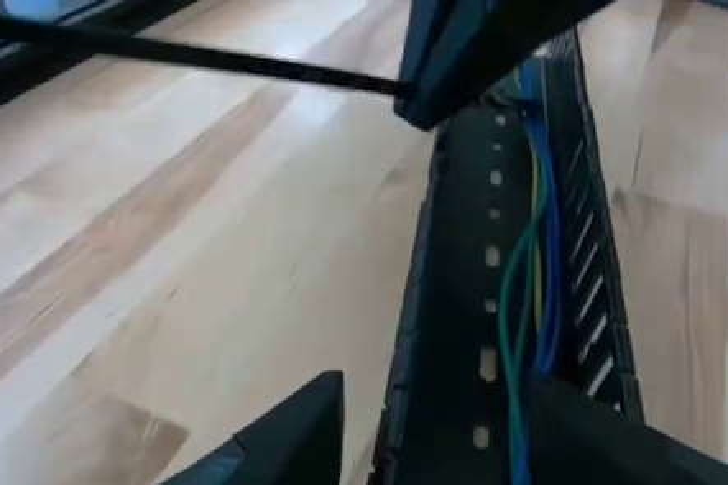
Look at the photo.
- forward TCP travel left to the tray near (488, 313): 1.9 inches
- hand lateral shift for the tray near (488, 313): right: 0.8 inches
